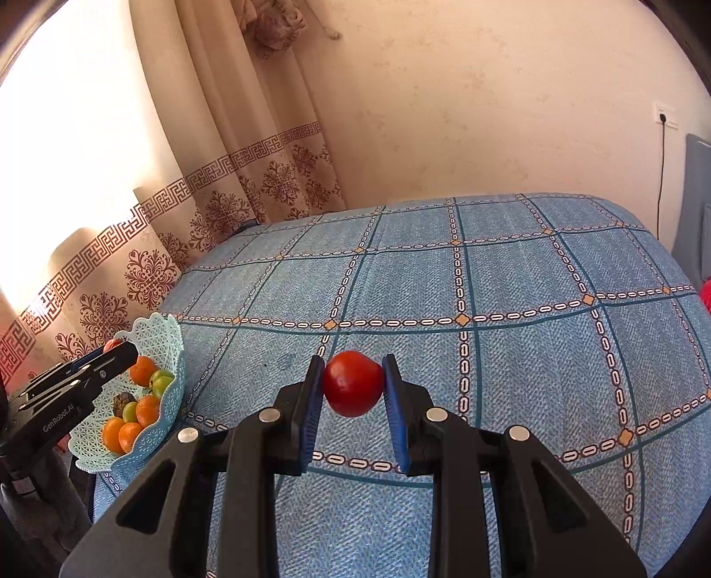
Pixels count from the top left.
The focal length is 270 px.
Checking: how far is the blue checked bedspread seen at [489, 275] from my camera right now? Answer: Approx. 251 mm.
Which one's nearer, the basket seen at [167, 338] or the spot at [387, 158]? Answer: The basket seen at [167, 338].
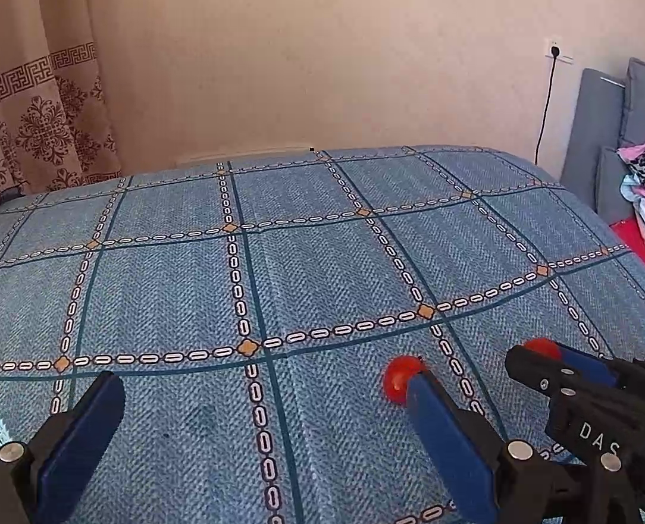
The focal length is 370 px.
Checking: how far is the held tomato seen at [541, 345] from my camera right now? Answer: Approx. 179 mm.
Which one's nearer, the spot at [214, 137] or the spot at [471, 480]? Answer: The spot at [471, 480].
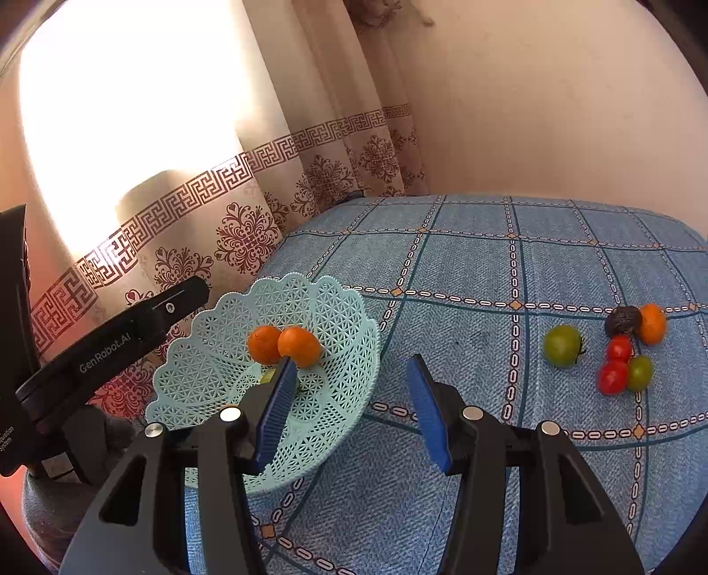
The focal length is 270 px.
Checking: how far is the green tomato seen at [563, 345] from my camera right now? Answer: Approx. 157 mm.
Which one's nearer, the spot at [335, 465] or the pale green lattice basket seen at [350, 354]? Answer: The spot at [335, 465].
